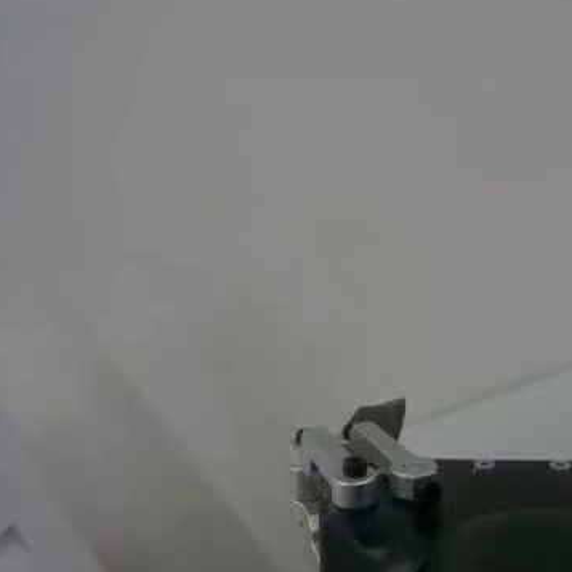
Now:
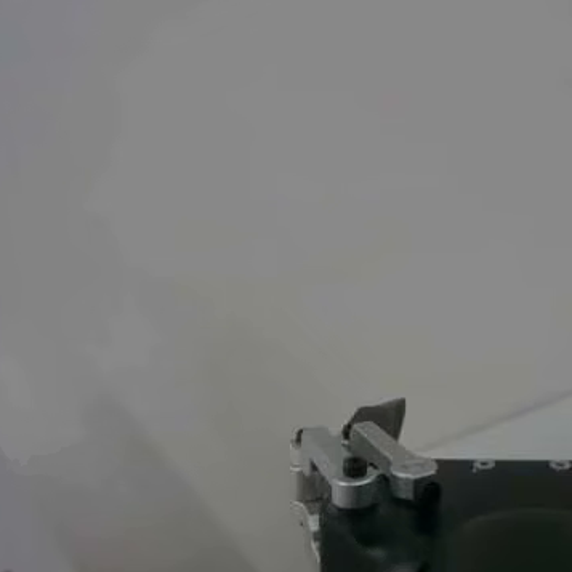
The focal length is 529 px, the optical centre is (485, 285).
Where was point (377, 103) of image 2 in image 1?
[369, 76]
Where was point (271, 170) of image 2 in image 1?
[262, 141]
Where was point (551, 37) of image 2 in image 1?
[545, 15]
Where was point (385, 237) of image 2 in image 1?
[375, 212]
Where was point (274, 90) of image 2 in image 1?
[266, 60]
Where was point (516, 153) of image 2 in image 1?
[507, 130]
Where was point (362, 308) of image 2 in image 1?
[352, 282]
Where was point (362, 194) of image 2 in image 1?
[353, 168]
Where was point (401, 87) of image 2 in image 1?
[393, 61]
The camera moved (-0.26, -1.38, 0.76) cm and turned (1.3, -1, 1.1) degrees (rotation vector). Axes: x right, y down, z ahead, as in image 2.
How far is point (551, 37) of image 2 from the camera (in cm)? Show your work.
In image 1: (545, 15)
Lens distortion: small
With the camera's turn undone = (545, 15) rotated by (-1.3, 1, -1.1) degrees = (549, 28)
Parallax in y = 28 - 37 = -9 px, too small to triangulate
Estimated depth ~ 60.2 cm
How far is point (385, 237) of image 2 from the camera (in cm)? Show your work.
In image 1: (375, 212)
Lens distortion: small
With the camera's turn undone = (375, 212) rotated by (-1.3, 1, -1.1) degrees = (384, 226)
Parallax in y = 226 - 237 = -11 px
Pixels from centre = 226 - 285 = -59 px
Depth = (focal length * move down - pixels from centre * move ahead) / parallax = (529 * (-1.38) - (-59) * 0.76) / (-11) = (-730.02 - (-44.84)) / (-11) = -685.18 / (-11) = 62.3 cm
